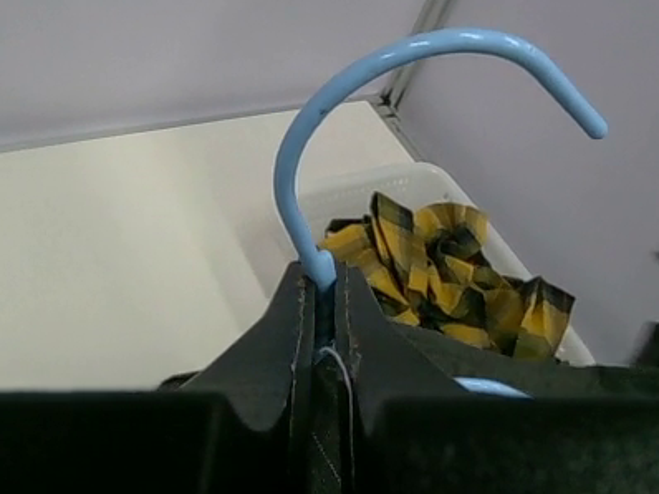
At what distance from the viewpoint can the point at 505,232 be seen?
3.328 feet

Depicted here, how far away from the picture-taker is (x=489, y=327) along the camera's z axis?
701 mm

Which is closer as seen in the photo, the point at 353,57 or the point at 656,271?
the point at 656,271

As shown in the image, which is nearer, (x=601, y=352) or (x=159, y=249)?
(x=159, y=249)

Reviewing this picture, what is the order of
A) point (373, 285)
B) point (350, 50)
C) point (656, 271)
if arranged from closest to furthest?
point (373, 285) < point (656, 271) < point (350, 50)

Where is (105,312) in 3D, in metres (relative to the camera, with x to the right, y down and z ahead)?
(-0.239, 0.069, 0.699)

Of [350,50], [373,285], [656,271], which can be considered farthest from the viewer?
[350,50]

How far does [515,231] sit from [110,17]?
2.137 feet

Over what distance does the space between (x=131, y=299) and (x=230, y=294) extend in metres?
0.112

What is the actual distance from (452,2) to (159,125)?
489mm

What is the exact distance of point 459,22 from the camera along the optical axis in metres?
0.982

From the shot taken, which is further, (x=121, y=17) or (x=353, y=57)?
(x=353, y=57)

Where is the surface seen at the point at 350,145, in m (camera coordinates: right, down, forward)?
(0.033, -0.160, 1.004)

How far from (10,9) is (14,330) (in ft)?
1.095

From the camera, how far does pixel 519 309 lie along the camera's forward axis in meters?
0.692

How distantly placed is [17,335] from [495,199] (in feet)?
2.294

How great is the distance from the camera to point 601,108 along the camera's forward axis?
826mm

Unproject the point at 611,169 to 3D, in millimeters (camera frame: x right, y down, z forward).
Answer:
(373, -102, 838)

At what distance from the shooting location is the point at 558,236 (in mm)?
935

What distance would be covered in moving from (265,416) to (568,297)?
700 millimetres

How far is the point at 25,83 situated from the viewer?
29.44 inches

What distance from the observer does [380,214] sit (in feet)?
2.328

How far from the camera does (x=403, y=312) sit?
2.263ft
